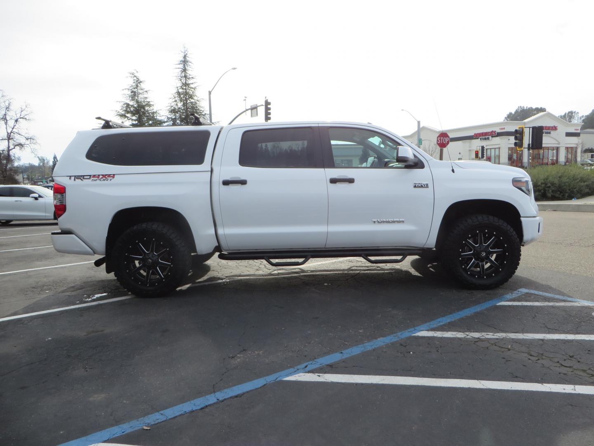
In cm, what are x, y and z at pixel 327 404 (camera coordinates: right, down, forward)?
(19, 116, 277)

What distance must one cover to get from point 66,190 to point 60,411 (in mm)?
2909

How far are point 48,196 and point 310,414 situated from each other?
55.9 ft

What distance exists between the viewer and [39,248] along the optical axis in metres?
9.65

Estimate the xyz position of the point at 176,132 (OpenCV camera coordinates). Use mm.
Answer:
(-1438, -1074, 5137)

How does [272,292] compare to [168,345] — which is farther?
[272,292]

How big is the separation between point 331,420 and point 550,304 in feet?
10.5

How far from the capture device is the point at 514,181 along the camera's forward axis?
5.07 meters

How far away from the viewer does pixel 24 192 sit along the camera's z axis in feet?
53.8

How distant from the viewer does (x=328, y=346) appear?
12.0 feet

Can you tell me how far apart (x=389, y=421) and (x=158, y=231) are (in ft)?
11.1

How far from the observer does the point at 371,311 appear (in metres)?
4.53

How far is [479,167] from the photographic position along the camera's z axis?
5.18 metres

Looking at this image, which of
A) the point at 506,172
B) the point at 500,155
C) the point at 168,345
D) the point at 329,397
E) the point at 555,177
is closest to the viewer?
the point at 329,397

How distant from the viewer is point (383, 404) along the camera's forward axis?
2.74 meters

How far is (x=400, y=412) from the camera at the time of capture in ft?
8.70

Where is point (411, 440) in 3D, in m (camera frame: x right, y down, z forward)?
(0.63, 1.20, 2.38)

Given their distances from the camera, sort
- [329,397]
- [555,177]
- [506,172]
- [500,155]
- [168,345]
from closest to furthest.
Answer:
1. [329,397]
2. [168,345]
3. [506,172]
4. [555,177]
5. [500,155]

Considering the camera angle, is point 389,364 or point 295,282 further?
point 295,282

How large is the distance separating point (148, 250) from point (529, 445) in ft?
13.8

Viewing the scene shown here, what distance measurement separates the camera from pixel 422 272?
6.26 m

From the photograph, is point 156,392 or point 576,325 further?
point 576,325

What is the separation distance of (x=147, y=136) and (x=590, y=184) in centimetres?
2144
